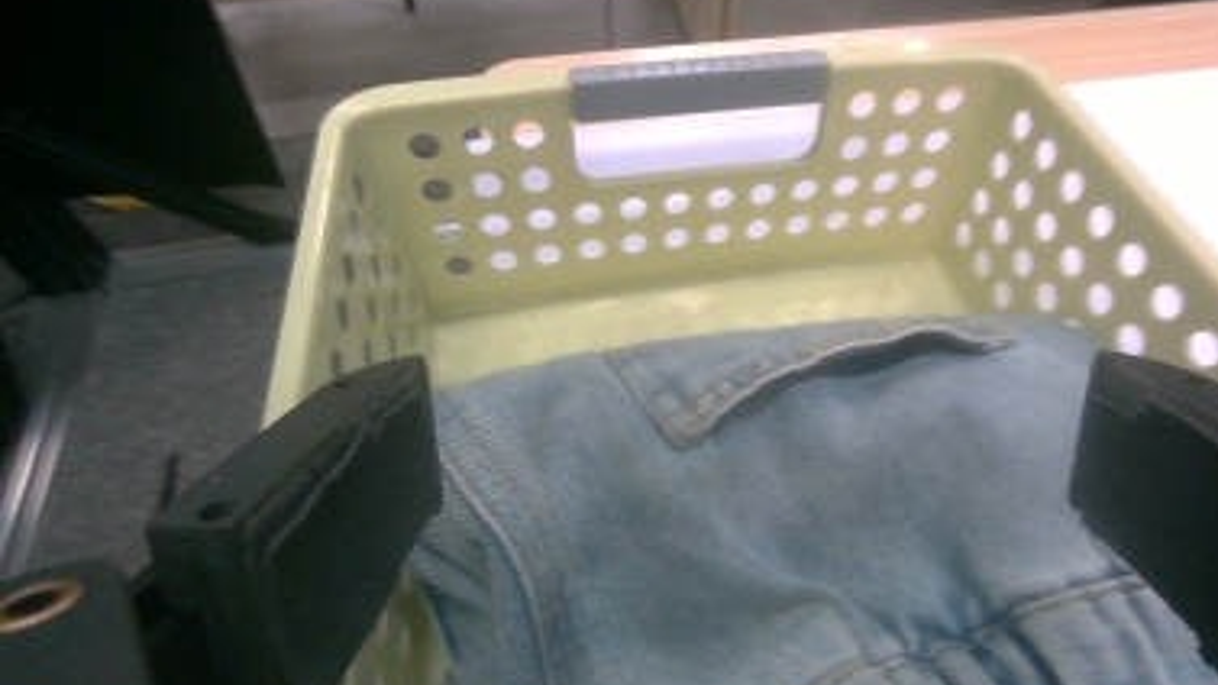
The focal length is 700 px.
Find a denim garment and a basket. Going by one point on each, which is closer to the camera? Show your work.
Denim garment: at (757, 537), depth: about 15.0 cm
Basket: at (954, 201), depth: about 25.3 cm
Compare the depths: 15.0 < 25.3
Answer: denim garment
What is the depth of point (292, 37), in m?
1.46
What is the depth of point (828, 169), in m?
0.24
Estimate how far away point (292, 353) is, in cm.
13.7
